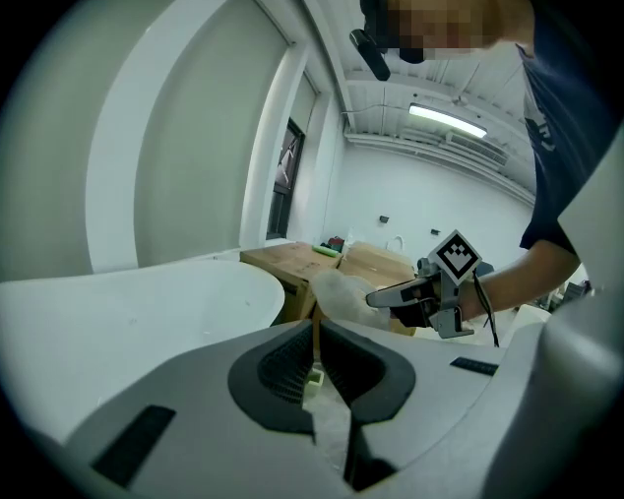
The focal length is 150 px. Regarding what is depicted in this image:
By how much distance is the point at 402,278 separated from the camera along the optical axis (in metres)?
0.941

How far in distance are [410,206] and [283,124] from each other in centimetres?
272.4

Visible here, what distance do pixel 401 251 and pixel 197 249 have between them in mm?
2931

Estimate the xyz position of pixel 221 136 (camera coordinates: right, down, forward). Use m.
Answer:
(-0.565, -0.706, 0.711)

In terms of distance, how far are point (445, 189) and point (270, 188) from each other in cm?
330.9

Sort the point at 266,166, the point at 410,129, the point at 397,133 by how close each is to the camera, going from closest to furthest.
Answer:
1. the point at 266,166
2. the point at 410,129
3. the point at 397,133

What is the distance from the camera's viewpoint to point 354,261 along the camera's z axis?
108.1 centimetres

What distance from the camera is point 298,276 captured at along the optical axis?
67.8 centimetres

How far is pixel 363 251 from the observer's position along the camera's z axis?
1.109 m

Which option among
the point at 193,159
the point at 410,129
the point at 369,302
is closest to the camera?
the point at 369,302

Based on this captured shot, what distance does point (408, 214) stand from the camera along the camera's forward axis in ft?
8.538

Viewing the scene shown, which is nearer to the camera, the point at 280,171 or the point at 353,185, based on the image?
the point at 280,171

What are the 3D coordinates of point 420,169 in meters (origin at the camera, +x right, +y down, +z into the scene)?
(2.168, -1.600, 2.351)

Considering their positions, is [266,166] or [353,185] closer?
[266,166]

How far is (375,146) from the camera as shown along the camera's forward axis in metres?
2.485

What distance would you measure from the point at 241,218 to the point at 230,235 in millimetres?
168

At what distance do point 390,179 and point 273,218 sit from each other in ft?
7.857

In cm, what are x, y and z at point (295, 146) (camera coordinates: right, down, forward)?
(-20.7, -129.6, 163.4)

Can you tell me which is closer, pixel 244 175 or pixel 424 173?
pixel 244 175

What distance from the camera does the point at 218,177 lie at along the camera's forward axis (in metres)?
0.812

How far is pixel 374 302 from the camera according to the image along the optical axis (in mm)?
215

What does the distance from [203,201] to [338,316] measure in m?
0.987

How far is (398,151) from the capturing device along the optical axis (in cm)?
236.9
